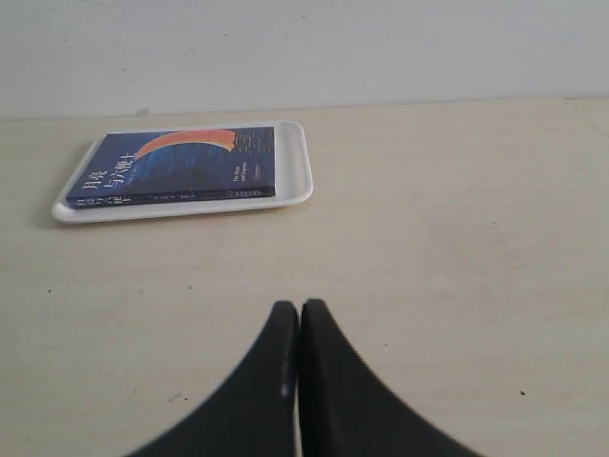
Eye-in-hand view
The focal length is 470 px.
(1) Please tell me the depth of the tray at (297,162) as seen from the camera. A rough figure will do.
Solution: Around 54 cm.
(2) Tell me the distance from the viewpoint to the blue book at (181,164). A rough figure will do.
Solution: Depth: 52 cm.
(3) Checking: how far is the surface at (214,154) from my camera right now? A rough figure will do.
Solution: 54 cm or so.
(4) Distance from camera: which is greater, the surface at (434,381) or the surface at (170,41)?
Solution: The surface at (170,41) is deeper.
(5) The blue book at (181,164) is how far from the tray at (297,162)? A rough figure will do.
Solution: Around 13 cm, point to point.
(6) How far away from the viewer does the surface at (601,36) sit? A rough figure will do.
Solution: The camera is 62 cm from the surface at (601,36).
